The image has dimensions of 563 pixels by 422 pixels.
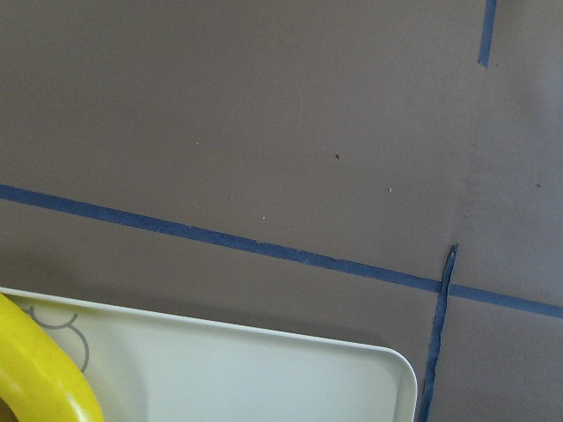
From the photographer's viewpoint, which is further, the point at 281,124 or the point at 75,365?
the point at 281,124

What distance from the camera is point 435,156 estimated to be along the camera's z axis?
0.36 metres

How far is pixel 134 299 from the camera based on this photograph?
0.30m

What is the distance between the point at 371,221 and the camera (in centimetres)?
34.4

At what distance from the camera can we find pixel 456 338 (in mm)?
353

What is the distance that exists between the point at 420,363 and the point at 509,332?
91mm

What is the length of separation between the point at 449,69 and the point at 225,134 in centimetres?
21.2

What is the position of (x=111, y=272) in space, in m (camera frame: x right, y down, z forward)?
(-0.125, 0.043, 0.300)

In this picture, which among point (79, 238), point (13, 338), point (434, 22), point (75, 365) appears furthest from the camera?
point (434, 22)

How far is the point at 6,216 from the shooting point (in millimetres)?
289

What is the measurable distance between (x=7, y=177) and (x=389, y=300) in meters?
0.31

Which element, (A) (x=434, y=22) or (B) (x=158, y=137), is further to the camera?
(A) (x=434, y=22)

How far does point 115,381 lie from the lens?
294mm

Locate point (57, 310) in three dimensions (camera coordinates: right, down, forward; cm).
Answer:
(-15.9, 6.9, 28.9)

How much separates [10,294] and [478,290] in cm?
36.8

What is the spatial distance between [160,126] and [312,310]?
0.19 metres

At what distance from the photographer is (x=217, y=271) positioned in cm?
31.5

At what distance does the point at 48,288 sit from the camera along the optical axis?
0.29 meters

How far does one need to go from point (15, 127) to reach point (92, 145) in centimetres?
5.4

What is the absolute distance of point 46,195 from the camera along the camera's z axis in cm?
29.5

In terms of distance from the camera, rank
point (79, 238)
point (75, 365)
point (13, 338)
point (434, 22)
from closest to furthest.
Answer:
point (13, 338) → point (75, 365) → point (79, 238) → point (434, 22)

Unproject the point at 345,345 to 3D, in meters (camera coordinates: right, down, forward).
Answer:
(0.051, 0.106, 0.328)

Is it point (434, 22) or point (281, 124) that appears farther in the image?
point (434, 22)
